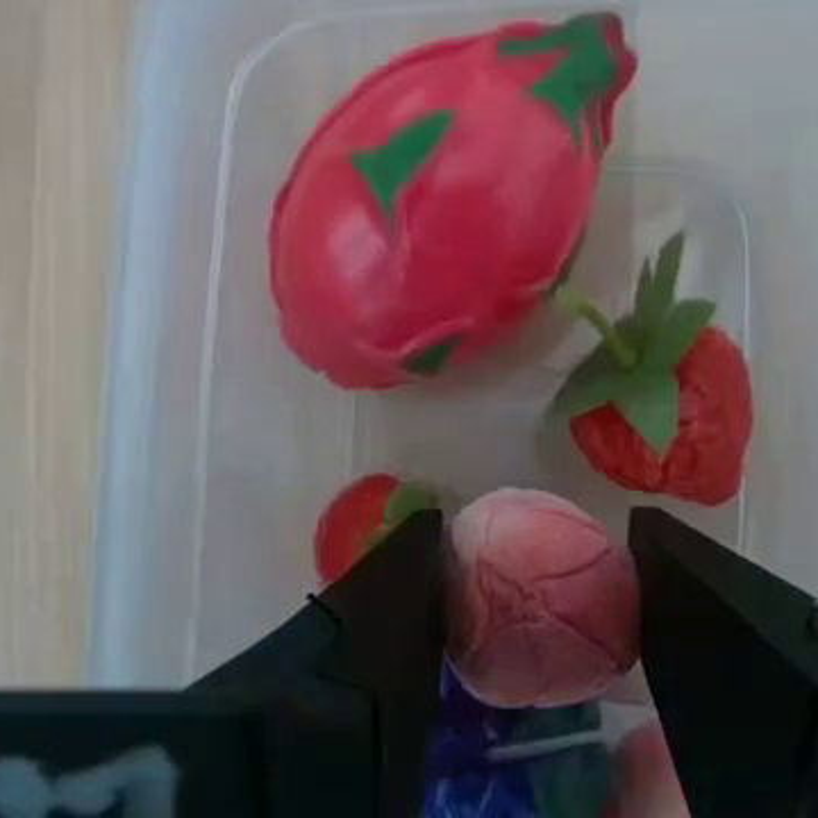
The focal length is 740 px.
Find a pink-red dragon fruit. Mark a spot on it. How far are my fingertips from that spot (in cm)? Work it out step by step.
Where the fingertips would meet: pixel (534, 538), depth: about 10.9 cm
Pink-red dragon fruit: pixel (441, 194), depth: about 10.9 cm
Forward = object depth - fingertip depth = 10.9 - 10.9 = 0.0 cm
Right of the fingertips: about -1.4 cm
Down from the fingertips: about -5.1 cm
Total distance = sqrt(forward^2 + right^2 + down^2) = sqrt(0.0^2 + (-1.4)^2 + (-5.1)^2) = 5.3 cm
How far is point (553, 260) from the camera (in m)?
0.115
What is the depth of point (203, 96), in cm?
16.9
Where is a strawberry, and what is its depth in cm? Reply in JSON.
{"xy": [671, 410], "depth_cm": 11.5}
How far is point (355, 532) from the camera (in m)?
0.138
